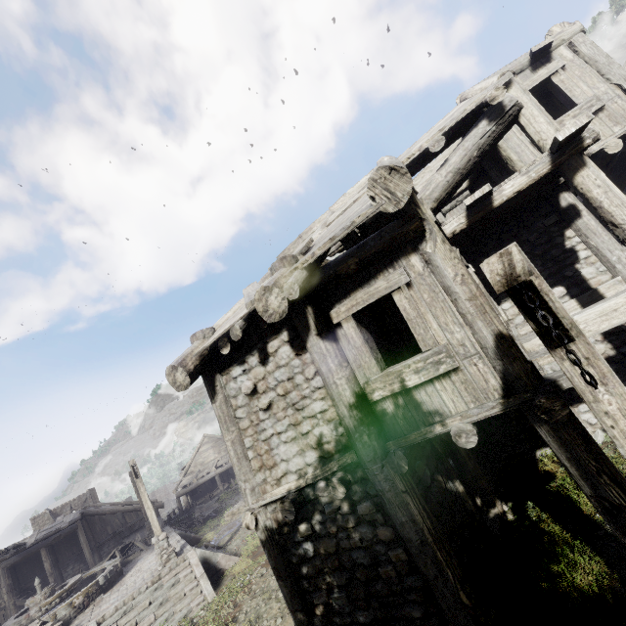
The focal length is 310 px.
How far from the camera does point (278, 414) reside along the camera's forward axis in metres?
5.53

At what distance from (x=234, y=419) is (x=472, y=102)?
740 cm

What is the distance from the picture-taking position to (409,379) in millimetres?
4387

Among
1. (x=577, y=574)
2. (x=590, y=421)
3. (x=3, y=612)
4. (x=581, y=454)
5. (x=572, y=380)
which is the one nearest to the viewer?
(x=572, y=380)

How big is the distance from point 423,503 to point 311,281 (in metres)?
3.63

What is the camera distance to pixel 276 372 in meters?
5.55

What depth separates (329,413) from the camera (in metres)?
4.99

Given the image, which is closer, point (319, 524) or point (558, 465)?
point (319, 524)

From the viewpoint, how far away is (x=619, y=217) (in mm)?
5117

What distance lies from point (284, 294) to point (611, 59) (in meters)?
8.93

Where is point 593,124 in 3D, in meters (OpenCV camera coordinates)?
(6.27, -4.21, 7.00)

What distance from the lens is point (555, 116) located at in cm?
956

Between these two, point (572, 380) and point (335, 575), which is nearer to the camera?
point (572, 380)

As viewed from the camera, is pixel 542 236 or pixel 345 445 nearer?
pixel 345 445

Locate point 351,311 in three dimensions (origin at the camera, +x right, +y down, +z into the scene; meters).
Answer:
(0.60, -0.02, 4.82)

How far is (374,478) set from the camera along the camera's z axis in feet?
14.7

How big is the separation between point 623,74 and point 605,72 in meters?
0.32

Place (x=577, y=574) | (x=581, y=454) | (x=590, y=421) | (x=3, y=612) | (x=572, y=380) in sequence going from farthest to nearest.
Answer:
(x=3, y=612), (x=590, y=421), (x=577, y=574), (x=581, y=454), (x=572, y=380)

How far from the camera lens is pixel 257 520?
18.0 feet

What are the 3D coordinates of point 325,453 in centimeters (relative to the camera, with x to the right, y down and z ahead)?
(20, 225, 502)

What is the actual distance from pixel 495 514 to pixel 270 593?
27.1 ft

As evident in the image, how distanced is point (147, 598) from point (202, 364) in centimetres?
1292

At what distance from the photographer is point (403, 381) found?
14.5 ft
